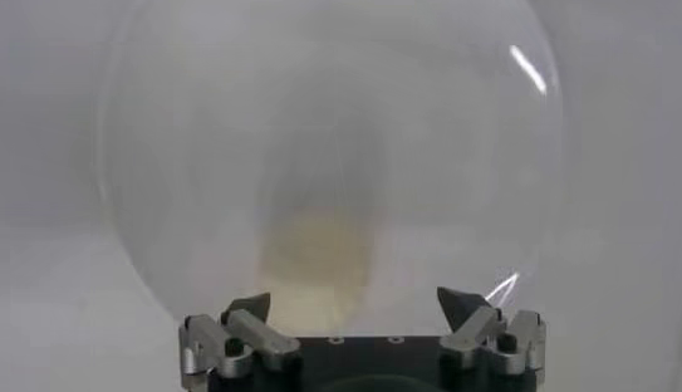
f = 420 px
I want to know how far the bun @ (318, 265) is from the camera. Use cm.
30.0 centimeters
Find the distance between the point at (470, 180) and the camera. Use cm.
31.8 centimeters
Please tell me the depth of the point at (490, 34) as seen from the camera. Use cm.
29.9 centimeters
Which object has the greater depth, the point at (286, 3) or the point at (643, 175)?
The point at (643, 175)
